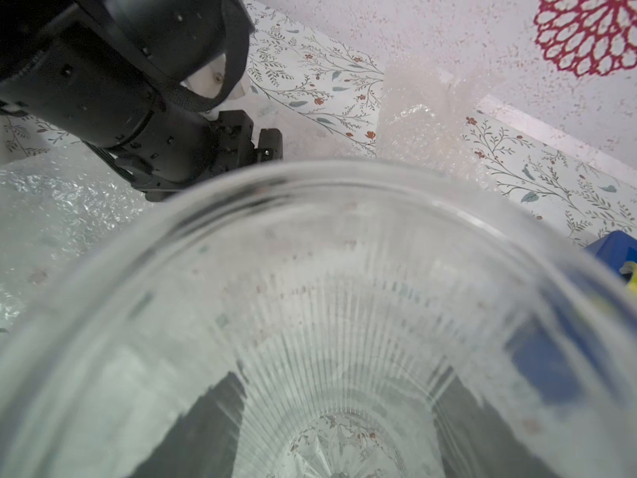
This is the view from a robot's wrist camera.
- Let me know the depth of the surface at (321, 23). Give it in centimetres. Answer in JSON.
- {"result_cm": 56.6}
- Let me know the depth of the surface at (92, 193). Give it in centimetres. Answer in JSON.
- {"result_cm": 34.2}
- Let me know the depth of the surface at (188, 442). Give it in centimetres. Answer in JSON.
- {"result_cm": 9.2}
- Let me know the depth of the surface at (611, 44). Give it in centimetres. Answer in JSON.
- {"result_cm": 32.3}
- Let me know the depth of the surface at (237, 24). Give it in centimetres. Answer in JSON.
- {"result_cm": 13.7}
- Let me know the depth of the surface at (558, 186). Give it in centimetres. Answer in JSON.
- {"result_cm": 36.1}
